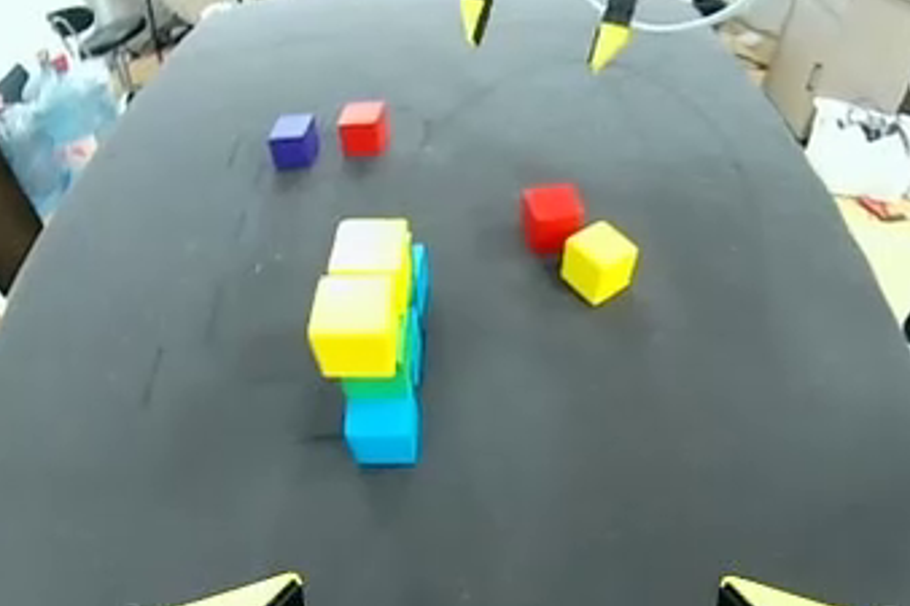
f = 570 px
* **required jaw opening for the yellow cube at x=599, y=259:** 0.043 m
* **measured distance the end blue cube at x=383, y=426 to the purple cube at x=294, y=138:** 0.256 m
* **depth to the yellow cube at x=599, y=259:** 0.314 m
* **nearest pick (the end blue cube at x=383, y=426, the purple cube at x=294, y=138):** the end blue cube
